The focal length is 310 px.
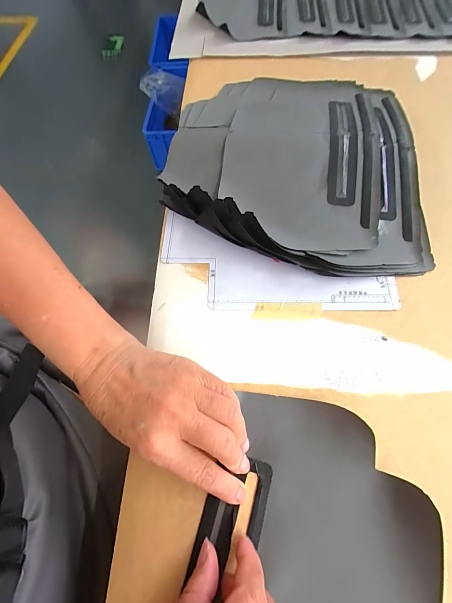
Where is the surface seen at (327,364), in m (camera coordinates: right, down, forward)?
(0.093, 0.057, 0.285)

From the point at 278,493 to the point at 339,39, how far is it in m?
0.666

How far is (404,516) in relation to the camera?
9.07 inches

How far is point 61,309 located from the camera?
0.238m

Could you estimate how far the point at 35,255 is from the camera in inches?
9.33

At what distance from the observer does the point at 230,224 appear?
0.989 ft

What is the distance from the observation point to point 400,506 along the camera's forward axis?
0.765 ft

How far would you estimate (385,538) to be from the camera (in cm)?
22.7

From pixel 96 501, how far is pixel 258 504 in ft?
0.524

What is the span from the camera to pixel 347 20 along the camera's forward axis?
1.785 ft

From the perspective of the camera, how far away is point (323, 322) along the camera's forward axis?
0.998 feet

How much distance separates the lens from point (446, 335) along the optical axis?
0.293 meters

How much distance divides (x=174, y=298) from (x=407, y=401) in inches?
9.24

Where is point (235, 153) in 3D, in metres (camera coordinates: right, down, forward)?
(0.012, -0.174, 0.361)

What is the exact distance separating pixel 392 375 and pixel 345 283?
0.097m

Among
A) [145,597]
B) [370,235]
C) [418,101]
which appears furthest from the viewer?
[418,101]

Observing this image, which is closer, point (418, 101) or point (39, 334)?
point (39, 334)

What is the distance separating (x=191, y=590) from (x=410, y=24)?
81.2 centimetres

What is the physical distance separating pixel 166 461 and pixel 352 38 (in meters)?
0.674

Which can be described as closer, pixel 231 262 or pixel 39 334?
pixel 39 334

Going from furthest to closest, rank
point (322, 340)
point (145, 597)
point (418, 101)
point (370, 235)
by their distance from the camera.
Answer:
point (418, 101) → point (370, 235) → point (322, 340) → point (145, 597)

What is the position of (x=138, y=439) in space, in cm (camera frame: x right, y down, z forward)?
(-5.9, 9.3, 20.9)

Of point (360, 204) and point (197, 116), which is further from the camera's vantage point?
point (197, 116)
